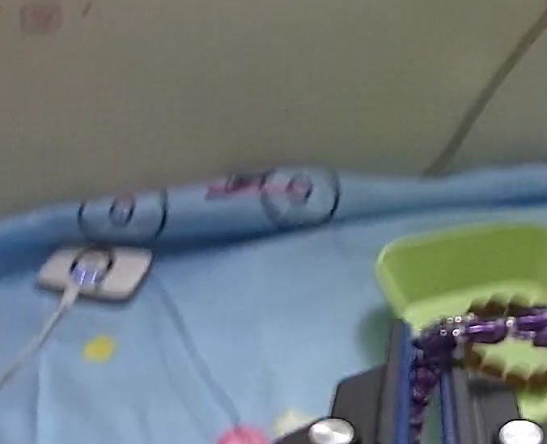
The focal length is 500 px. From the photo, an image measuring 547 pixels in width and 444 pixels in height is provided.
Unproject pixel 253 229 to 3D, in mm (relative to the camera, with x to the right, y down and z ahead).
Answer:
(-17, 6, 432)

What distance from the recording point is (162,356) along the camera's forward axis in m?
0.339

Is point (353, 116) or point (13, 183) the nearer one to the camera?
point (13, 183)

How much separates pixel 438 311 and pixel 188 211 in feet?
0.719

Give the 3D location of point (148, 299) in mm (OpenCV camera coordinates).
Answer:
(-101, 60, 385)

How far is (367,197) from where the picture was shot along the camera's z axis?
1.449 feet

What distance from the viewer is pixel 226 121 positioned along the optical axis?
1.370 ft

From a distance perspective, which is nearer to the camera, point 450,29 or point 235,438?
point 235,438

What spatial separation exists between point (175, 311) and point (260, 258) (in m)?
0.089

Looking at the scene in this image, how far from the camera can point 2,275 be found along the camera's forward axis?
0.399 m

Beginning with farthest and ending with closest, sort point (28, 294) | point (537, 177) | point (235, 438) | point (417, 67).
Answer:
1. point (537, 177)
2. point (417, 67)
3. point (28, 294)
4. point (235, 438)

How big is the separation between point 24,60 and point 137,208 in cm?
15.6

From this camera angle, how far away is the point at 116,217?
1.345 feet

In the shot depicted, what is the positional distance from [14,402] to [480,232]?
1.226ft

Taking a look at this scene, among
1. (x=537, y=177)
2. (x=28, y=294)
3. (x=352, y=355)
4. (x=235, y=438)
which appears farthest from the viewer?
(x=537, y=177)

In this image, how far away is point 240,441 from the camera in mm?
280

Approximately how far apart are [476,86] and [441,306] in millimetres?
230

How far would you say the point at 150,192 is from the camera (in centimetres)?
42.8

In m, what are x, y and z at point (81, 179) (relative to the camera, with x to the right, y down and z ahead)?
(-0.169, -0.035, 0.410)

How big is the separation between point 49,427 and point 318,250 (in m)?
0.261

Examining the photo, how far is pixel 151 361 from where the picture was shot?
0.335m

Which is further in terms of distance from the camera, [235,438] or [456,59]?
[456,59]

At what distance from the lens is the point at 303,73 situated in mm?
410
